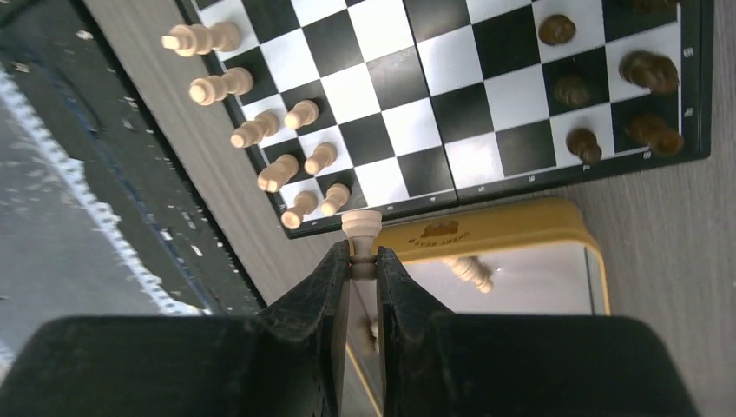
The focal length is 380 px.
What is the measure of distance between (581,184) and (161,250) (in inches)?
14.79

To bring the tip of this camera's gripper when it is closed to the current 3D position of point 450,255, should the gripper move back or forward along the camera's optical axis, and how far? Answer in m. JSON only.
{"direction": "forward", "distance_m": 0.083}

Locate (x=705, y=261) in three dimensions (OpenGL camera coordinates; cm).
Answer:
(22.8, -3.5, -25.3)

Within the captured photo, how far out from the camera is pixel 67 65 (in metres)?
0.30

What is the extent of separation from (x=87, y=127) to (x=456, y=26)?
31.9 centimetres

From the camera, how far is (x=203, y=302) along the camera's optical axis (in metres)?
0.40

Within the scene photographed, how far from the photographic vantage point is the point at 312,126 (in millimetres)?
259

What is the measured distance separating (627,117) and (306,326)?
0.22 m

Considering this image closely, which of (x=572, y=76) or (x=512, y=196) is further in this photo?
(x=512, y=196)

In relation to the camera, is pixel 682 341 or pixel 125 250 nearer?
pixel 682 341

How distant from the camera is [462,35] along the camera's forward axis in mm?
212

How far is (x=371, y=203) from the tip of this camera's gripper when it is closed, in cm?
12.9

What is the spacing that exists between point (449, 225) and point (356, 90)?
11.0 centimetres

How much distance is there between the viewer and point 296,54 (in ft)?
0.78

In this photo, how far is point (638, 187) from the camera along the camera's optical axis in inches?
9.52

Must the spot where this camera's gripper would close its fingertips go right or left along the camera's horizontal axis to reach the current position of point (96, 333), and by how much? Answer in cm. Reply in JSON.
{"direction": "left", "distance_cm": 2.1}

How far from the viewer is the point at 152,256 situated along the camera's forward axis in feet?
1.25

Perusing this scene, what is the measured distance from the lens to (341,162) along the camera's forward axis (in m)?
0.27

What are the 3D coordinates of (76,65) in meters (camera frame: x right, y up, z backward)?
(-0.237, 0.116, -0.300)

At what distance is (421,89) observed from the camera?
0.23m

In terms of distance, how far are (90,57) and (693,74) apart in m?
0.41

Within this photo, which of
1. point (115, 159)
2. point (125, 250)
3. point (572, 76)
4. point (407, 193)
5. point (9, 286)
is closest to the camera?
point (572, 76)

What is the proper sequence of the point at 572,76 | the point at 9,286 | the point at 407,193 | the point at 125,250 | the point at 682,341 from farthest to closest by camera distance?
the point at 9,286 > the point at 125,250 > the point at 682,341 > the point at 407,193 > the point at 572,76

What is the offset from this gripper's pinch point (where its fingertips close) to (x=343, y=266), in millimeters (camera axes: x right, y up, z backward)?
(-5, -1, 33)

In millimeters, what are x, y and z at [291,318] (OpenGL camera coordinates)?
(-16, -22, -76)

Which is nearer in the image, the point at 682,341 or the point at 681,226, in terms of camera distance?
the point at 681,226

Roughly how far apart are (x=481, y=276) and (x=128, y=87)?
0.32 metres
